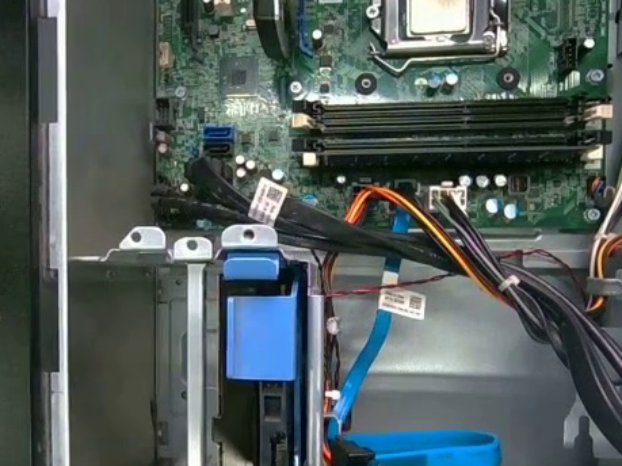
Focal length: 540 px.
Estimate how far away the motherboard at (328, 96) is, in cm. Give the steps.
Actual size ≈ 24.4 cm
Endpoints: (157, 96), (606, 96)
Size in pixels = 606 - 157 = 449 px
Distance from the camera = focal length * actual size / size in pixels = 540 * 24.4 / 449 = 29.3 cm
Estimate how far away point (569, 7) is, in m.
0.283
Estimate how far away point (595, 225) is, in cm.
28.4
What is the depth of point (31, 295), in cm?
16.1
